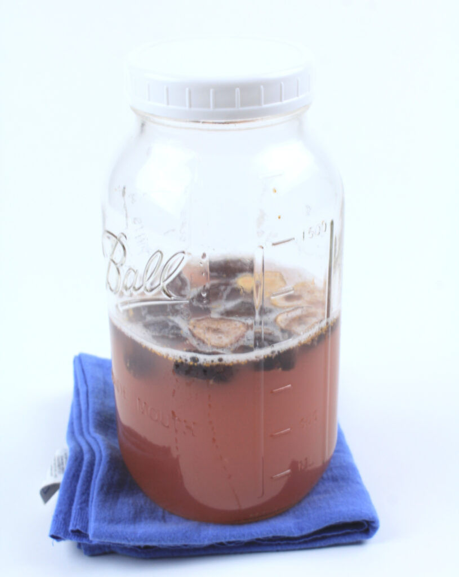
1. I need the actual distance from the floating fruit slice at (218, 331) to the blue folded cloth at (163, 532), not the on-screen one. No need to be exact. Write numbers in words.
One hundred eleven millimetres
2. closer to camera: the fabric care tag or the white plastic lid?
The white plastic lid
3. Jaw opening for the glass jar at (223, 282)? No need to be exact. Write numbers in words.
One hundred seventeen millimetres
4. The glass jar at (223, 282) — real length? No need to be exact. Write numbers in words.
Two hundred forty millimetres
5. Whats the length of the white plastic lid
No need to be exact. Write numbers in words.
Eighty-four millimetres
